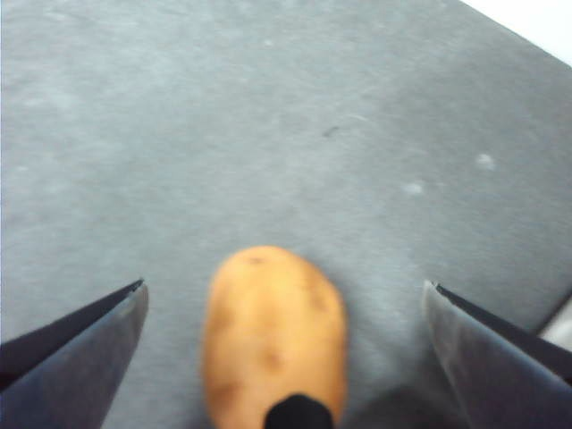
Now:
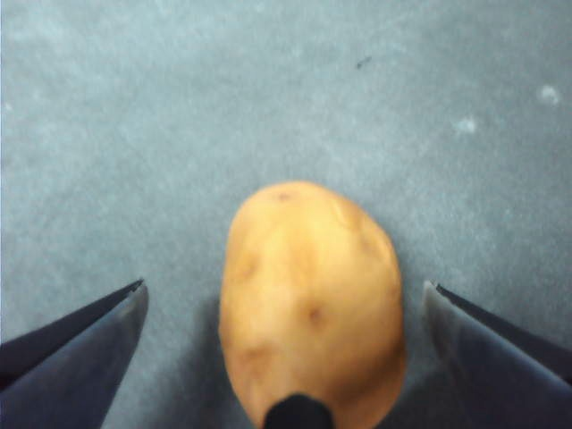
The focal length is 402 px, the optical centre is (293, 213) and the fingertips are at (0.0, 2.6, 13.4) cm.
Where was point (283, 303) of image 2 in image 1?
[252, 350]
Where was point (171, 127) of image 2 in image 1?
[164, 188]
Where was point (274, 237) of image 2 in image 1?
[247, 295]
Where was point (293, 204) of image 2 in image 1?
[263, 267]
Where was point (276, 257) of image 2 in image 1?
[248, 313]
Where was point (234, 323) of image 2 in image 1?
[213, 362]
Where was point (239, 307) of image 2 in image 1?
[219, 351]
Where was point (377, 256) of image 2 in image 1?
[328, 309]
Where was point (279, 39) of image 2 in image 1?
[259, 109]
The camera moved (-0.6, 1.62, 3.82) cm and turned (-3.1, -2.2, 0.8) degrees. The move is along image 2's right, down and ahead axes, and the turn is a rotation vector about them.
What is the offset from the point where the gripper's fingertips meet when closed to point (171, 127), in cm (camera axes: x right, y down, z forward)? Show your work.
Same point in image 1: (164, 188)
Lens distortion: small
With the camera's turn undone = (164, 188) rotated by (3.1, 2.2, -0.8) degrees = (180, 168)
Disparity in y = 168 − 127 = 41 px
Pixels from centre = 168 − 213 = -45 px
Depth = (focal length × move down − pixels from centre × move ahead) ÷ disparity = (402 × 1.62 − (-45) × 3.82) ÷ 41 = (651.24 − (-171.9)) ÷ 41 = 823.14 ÷ 41 = 20.1 cm
Right of the camera = (x − centre x) × depth ÷ focal length = (171 − 293) × 20.1 ÷ 402 = -6.1 cm
Down from the camera = (y − centre y) × depth ÷ focal length = (127 − 213) × 20.1 ÷ 402 = -4.3 cm
From the fingertips = (right, down, depth) − fingertips = (-6.1, -4.3, 20.1) − (0.0, 2.6, 13.4) = (-6.1, -6.9, 6.7) cm
If I closed now, would that point be between the fingertips? no
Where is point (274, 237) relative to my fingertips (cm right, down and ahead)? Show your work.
Same point in image 1: (247, 295)
Lens distortion: small
With the camera's turn undone = (247, 295) rotated by (3.1, 2.2, -0.8) degrees = (264, 273)
Disparity in y = 273 − 237 = 36 px
Pixels from centre = 273 − 213 = 60 px
Depth = (focal length × move down − pixels from centre × move ahead) ÷ disparity = (402 × 1.62 − 60 × 3.82) ÷ 36 = (651.24 − 229.2) ÷ 36 = 422.04 ÷ 36 = 11.7 cm
Right of the camera = (x − centre x) × depth ÷ focal length = (274 − 293) × 11.7 ÷ 402 = -0.6 cm
Down from the camera = (y − centre y) × depth ÷ focal length = (237 − 213) × 11.7 ÷ 402 = 0.7 cm
From the fingertips = (right, down, depth) − fingertips = (-0.6, 0.7, 11.7) − (0.0, 2.6, 13.4) = (-0.6, -1.9, -1.7) cm
If I closed now, would that point be between the fingertips? no
